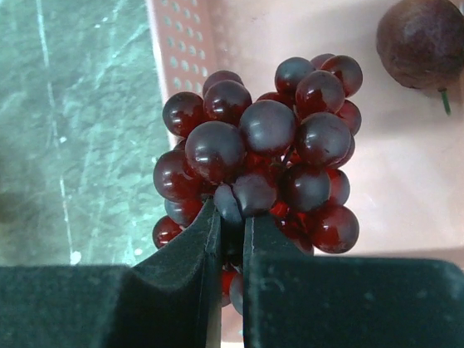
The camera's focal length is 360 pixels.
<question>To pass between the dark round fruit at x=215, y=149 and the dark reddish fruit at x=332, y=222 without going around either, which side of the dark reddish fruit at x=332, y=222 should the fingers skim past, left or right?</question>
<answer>left</answer>
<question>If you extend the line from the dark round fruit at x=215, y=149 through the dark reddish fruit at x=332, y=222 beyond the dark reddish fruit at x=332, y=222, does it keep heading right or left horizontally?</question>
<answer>right</answer>
